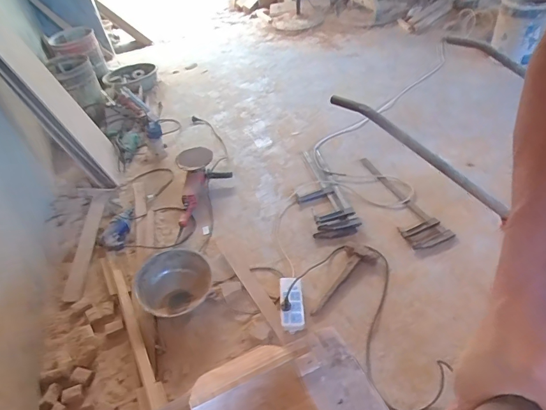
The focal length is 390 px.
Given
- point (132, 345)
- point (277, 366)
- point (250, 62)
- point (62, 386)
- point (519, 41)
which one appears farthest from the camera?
point (250, 62)

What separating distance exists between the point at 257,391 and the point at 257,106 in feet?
7.052

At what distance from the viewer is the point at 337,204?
1693 millimetres

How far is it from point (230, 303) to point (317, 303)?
0.314m

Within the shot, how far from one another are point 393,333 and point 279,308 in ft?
1.269

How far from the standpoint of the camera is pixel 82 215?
1.735 metres

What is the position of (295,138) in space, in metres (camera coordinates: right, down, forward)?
(0.120, -0.363, 2.098)

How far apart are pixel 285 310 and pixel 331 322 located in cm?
15.8

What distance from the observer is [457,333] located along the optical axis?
1238 mm

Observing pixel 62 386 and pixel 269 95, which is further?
pixel 269 95

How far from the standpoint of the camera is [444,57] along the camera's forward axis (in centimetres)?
242.6

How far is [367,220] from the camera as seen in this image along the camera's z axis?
1.610m

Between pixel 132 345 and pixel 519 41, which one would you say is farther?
pixel 519 41

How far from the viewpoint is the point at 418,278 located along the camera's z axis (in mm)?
1386

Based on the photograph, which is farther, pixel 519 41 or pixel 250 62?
pixel 250 62

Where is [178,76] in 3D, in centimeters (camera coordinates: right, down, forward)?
(-63.4, -86.1, 259.7)

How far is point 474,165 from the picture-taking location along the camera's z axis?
182.0 centimetres

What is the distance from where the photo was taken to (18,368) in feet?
3.595

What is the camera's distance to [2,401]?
3.130 feet

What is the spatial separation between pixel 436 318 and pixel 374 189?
25.42 inches

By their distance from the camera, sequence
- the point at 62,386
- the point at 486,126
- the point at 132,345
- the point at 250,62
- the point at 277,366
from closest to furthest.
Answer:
the point at 277,366 → the point at 62,386 → the point at 132,345 → the point at 486,126 → the point at 250,62

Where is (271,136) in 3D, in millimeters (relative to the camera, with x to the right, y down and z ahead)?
(-9, -383, 2152)

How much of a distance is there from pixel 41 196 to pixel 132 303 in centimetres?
73.3
